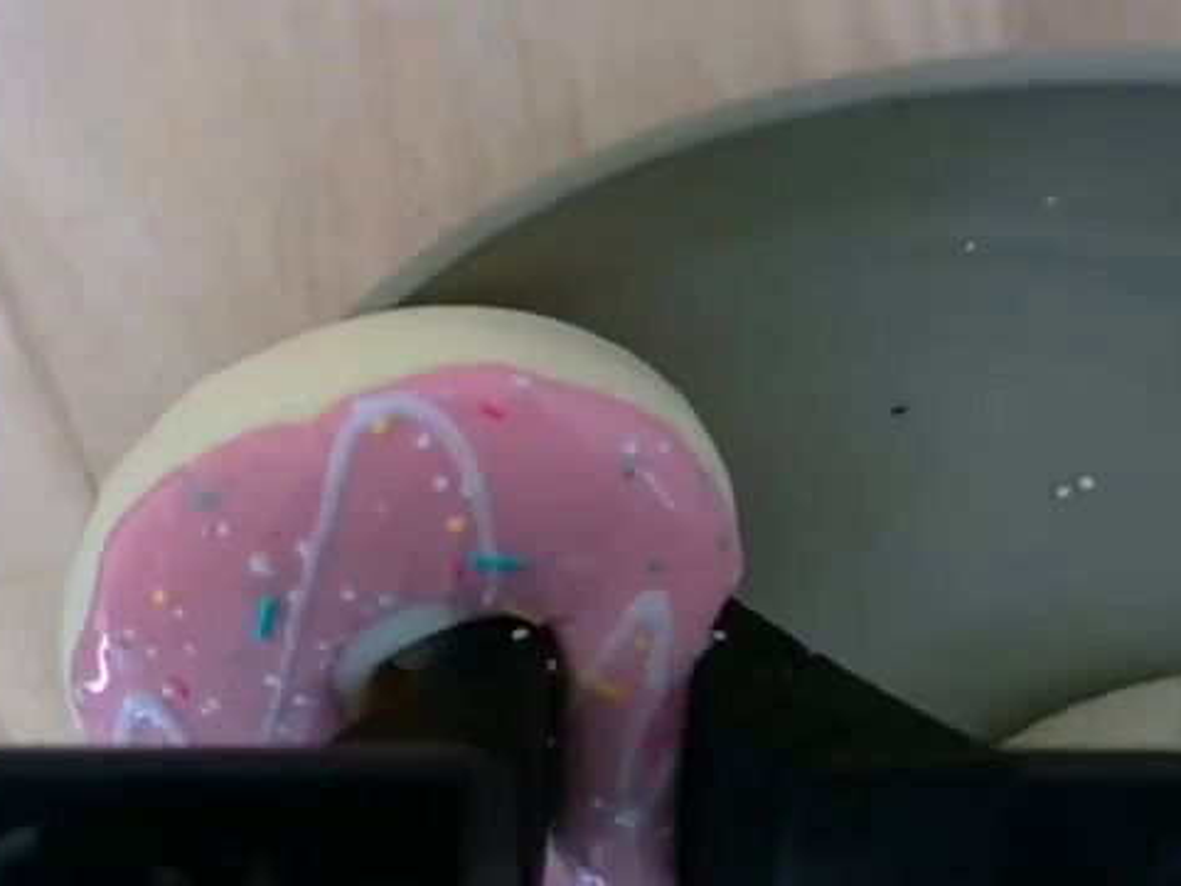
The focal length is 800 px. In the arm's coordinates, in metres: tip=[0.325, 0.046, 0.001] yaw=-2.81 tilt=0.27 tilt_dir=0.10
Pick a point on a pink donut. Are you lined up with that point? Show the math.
Pink donut: pixel (397, 554)
Spot straight below the gripper: (598, 580)
Error right in the picture ≈ -0.016 m
Error up in the picture ≈ 0.016 m
Picture right, in the arm's axes = (cos(yaw), sin(yaw)) = (cos(-2.81), sin(-2.81)) = (-0.946, -0.326)
Picture up, in the arm's axes = (-sin(yaw), cos(yaw)) = (0.326, -0.946)
Move = error right · picture right + error up · picture up = -0.016 · (-0.946, -0.326) + 0.016 · (0.326, -0.946) = (0.020, -0.010) m
Goal = tip + move = (0.325, 0.046) + (0.020, -0.010) = (0.345, 0.036) m
Length of the move = √(0.020² + (-0.010)²) = 0.022 m
Lined up (within 0.02 m)? 0.022 ≥ 0.02, so no
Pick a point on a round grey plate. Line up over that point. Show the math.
Round grey plate: pixel (1010, 323)
Spot straight below the gripper: (598, 580)
Error right in the picture ≈ 0.047 m
Error up in the picture ≈ 0.037 m
Picture right, in the arm's axes = (cos(yaw), sin(yaw)) = (cos(-2.81), sin(-2.81)) = (-0.946, -0.326)
Picture up, in the arm's axes = (-sin(yaw), cos(yaw)) = (0.326, -0.946)
Move = error right · picture right + error up · picture up = 0.047 · (-0.946, -0.326) + 0.037 · (0.326, -0.946) = (-0.032, -0.050) m
Goal = tip + move = (0.325, 0.046) + (-0.032, -0.050) = (0.293, -0.004) m
Length of the move = √((-0.032)² + (-0.050)²) = 0.059 m
Lined up before the move (within 0.02 m)? 0.059 ≥ 0.02, so no
